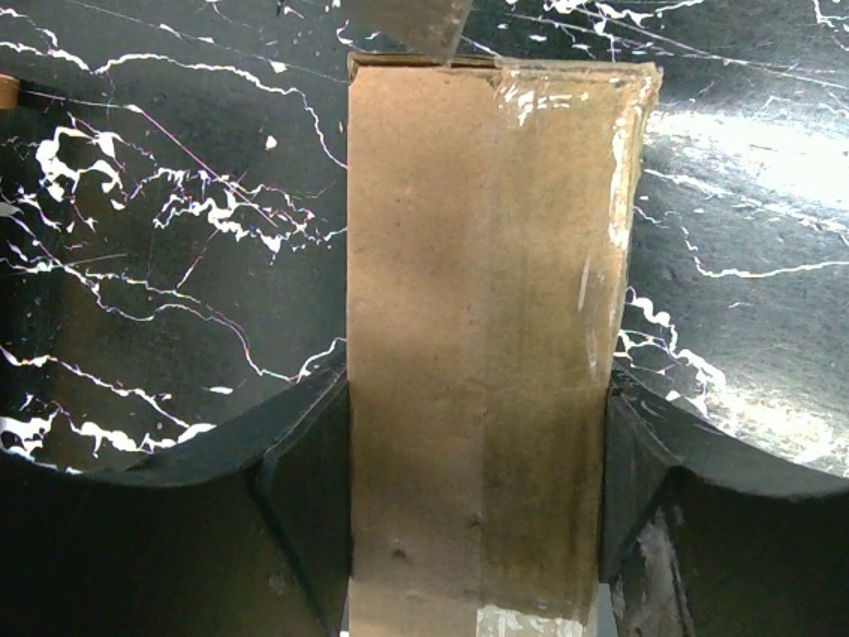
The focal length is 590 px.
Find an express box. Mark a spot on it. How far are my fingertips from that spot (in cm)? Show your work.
Where the fingertips would meet: at (473, 358), depth: about 14.9 cm
Express box: at (479, 337), depth: about 10.8 cm
Ahead = object depth - fingertip depth = 10.8 - 14.9 = -4.1 cm
Right of the fingertips: about 0.2 cm
Down from the fingertips: about -0.9 cm
Total distance = sqrt(ahead^2 + right^2 + down^2) = sqrt((-4.1)^2 + 0.2^2 + (-0.9)^2) = 4.2 cm
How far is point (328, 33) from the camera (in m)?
0.201
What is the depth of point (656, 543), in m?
0.083
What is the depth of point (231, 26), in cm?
20.9
